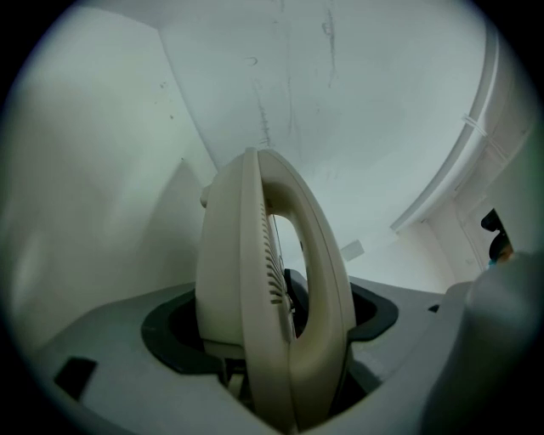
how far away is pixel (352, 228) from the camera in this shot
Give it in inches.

Close to 32.7 inches.

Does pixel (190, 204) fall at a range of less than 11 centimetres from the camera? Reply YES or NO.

NO

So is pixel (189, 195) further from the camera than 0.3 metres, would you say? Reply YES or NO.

NO

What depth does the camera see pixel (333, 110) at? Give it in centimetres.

Estimated at 23.1 centimetres.

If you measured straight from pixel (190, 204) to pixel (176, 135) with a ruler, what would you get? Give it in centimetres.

I get 11.6 centimetres.

